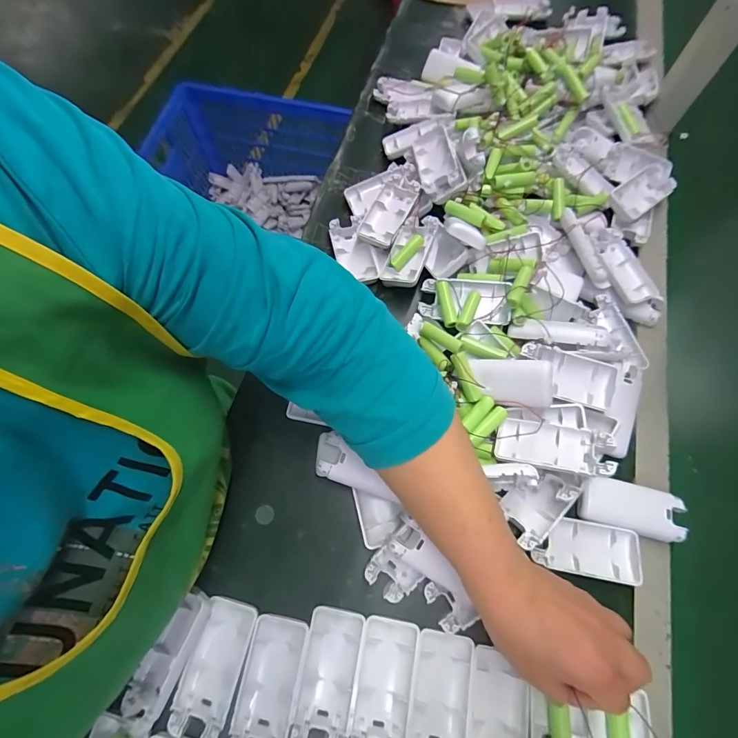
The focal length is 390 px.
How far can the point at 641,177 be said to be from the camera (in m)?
0.496

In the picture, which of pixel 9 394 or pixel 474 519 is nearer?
pixel 9 394

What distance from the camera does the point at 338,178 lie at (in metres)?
0.538

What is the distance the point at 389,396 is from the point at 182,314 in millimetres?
139

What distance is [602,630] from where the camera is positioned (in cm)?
27.4

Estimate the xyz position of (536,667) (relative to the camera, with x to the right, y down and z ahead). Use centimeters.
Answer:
(11.8, 21.0, 27.5)

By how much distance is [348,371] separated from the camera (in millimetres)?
268

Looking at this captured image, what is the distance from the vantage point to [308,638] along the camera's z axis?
1.063 ft

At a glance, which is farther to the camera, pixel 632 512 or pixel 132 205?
pixel 632 512

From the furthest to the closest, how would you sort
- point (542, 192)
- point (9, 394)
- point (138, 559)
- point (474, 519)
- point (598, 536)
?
1. point (542, 192)
2. point (598, 536)
3. point (474, 519)
4. point (138, 559)
5. point (9, 394)

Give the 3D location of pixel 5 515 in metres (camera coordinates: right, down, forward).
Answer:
(-0.173, 0.070, 0.186)

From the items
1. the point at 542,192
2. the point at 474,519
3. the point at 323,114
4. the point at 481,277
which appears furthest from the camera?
the point at 323,114

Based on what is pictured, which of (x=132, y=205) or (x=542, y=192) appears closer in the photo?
(x=132, y=205)

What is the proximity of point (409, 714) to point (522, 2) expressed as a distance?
1.005m

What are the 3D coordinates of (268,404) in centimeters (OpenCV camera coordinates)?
(-10.4, 3.7, 40.3)

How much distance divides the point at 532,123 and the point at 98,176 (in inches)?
20.12

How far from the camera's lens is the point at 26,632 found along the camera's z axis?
0.657 ft

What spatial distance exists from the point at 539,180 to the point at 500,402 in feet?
0.943

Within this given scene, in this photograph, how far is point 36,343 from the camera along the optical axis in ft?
0.562

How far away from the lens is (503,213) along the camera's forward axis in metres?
0.463

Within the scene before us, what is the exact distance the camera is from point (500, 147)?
480 millimetres

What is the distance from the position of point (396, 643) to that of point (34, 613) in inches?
10.10

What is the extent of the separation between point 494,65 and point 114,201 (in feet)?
1.811
